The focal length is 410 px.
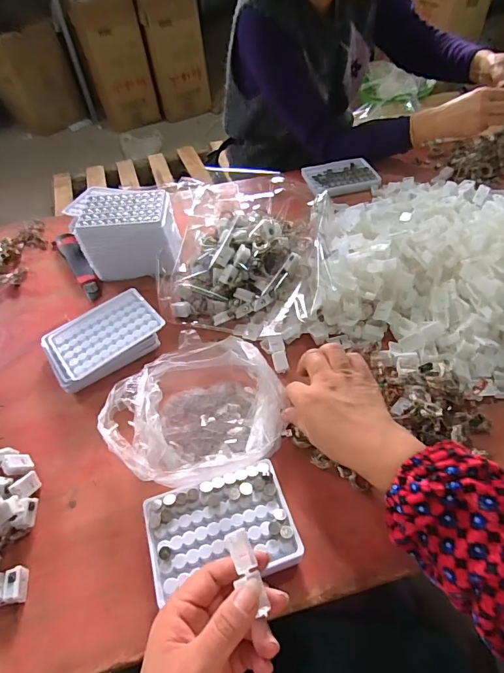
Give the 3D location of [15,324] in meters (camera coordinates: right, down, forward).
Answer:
(-0.352, -0.018, 0.617)

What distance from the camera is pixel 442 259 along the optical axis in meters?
0.555

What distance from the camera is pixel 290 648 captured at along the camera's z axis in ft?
1.394

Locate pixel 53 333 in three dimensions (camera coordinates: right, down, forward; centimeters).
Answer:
(-26.3, -0.4, 54.9)

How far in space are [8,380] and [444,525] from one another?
20.79 inches

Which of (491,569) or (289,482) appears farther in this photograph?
(289,482)

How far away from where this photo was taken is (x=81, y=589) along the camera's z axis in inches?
14.79

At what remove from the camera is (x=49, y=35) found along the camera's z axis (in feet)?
6.626

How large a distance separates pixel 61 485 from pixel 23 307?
0.316 m

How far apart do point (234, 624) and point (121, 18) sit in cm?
241.4

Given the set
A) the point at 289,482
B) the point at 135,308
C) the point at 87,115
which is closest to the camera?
the point at 289,482

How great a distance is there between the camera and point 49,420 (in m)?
0.499

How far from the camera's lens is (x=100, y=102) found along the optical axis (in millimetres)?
2318

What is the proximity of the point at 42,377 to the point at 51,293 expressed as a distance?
162 millimetres

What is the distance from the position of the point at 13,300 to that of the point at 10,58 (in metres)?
2.061

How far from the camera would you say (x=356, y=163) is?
32.25 inches

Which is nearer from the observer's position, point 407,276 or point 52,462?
point 52,462

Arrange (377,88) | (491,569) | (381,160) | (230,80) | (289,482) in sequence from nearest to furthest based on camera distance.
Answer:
(491,569) → (289,482) → (381,160) → (230,80) → (377,88)

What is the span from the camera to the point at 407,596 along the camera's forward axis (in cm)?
45.7

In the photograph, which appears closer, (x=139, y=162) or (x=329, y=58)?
(x=329, y=58)

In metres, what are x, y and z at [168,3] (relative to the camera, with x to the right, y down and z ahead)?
(-0.383, -1.529, 1.904)

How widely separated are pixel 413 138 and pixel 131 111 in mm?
1960

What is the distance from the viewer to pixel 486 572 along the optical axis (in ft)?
0.915
